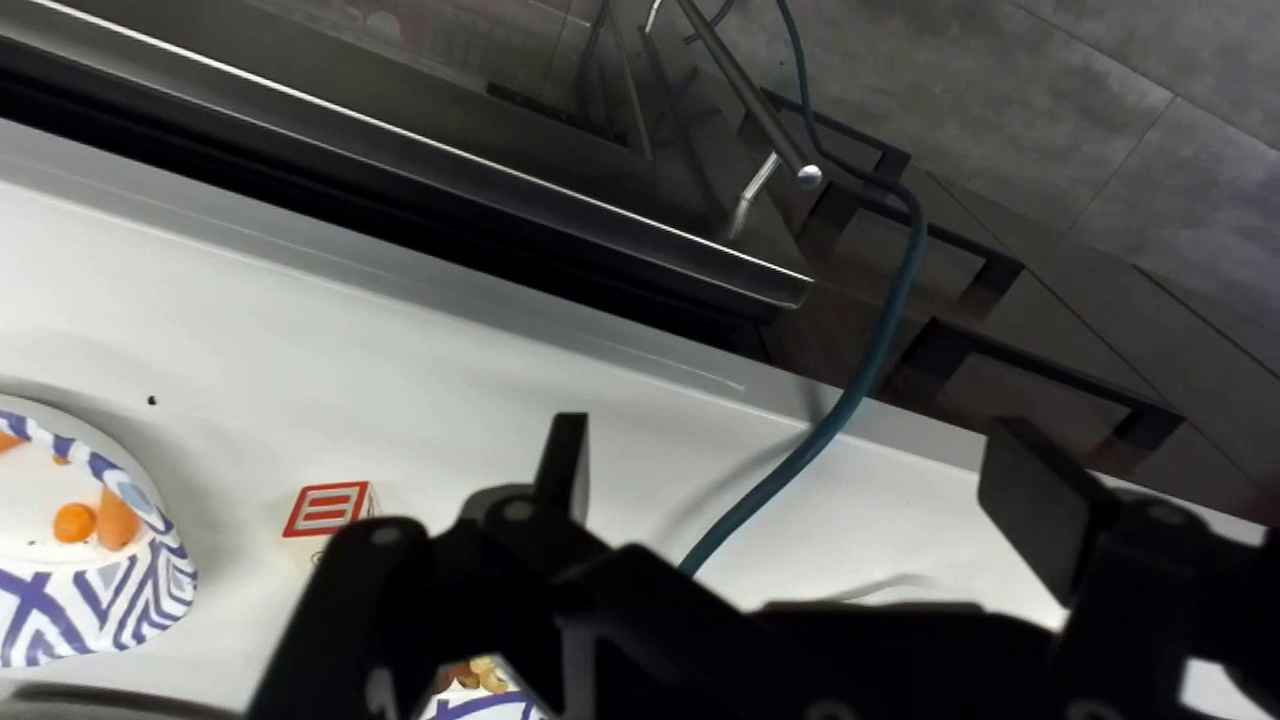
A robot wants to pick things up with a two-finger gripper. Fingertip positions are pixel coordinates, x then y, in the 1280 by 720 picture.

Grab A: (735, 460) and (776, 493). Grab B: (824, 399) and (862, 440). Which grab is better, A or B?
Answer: A

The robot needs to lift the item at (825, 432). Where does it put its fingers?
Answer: [[722, 454], [781, 505]]

